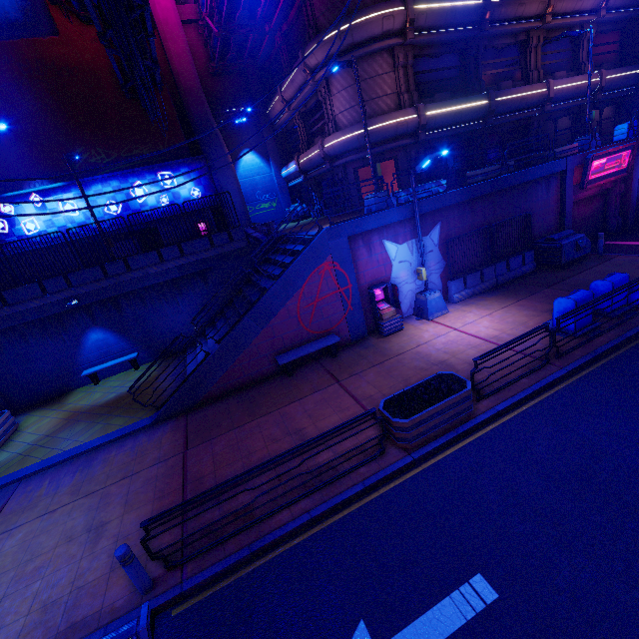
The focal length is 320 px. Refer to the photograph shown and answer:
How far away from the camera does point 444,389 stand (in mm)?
7559

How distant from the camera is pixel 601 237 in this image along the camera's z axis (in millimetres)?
14953

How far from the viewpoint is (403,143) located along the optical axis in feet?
58.8

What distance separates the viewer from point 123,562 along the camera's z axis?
5.40m

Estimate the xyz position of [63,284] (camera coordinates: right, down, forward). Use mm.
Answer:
(-11510, -1593, 14359)

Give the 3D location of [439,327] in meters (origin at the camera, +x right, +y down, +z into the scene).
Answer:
(4.67, 0.33, 12.41)

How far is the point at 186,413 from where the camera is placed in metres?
11.1

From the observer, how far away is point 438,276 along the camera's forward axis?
14.3m

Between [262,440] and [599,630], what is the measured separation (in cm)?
702

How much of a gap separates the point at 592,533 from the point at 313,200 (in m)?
26.7

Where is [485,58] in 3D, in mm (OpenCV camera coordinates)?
(10130, -15910, 19469)

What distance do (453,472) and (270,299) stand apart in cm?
764

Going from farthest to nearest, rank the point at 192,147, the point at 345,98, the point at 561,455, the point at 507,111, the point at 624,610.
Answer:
the point at 192,147 → the point at 507,111 → the point at 345,98 → the point at 561,455 → the point at 624,610

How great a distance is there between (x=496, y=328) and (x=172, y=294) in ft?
47.8

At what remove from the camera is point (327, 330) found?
12.6 m

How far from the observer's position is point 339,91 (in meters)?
18.4

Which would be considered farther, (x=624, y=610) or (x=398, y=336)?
(x=398, y=336)

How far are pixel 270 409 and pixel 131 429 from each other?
490 cm

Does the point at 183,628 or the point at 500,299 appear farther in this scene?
the point at 500,299

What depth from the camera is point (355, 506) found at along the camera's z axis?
6.50 metres

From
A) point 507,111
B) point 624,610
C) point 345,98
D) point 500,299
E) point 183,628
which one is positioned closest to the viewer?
point 624,610

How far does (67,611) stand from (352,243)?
12057mm

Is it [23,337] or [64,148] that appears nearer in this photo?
[23,337]
